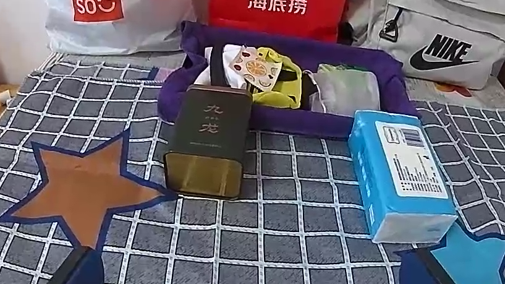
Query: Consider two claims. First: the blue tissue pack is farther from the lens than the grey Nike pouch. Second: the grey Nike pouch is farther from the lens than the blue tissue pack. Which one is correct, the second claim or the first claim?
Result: the second claim
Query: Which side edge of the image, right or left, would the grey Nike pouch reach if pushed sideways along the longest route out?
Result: left
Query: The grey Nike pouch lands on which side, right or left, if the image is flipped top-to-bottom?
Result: right
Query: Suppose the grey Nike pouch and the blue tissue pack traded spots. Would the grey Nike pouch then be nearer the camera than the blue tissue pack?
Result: yes
